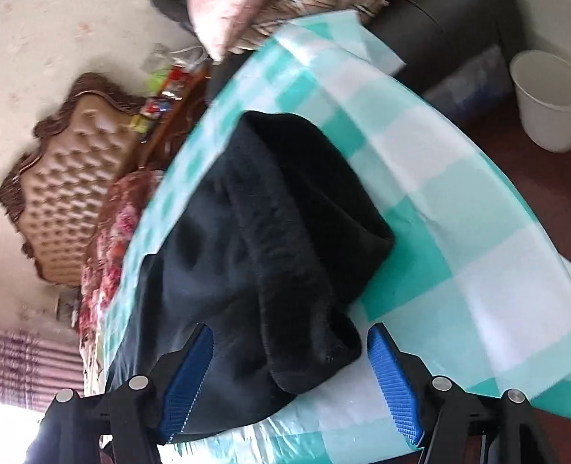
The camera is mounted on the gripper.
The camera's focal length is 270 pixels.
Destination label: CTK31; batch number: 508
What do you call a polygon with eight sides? An octagon
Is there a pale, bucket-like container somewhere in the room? Yes, there is a whitish one near the right edge.
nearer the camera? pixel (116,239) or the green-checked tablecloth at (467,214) green-checked tablecloth at (467,214)
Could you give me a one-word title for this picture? Laundry
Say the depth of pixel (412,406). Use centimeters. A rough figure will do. 6
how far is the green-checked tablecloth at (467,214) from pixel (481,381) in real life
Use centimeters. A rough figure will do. 9
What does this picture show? A robot or hand-held gripper is poised over a crumpled piece of dark fabric on a checked cloth, with a tufted headboard in the background.
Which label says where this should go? It should go to CTK31.
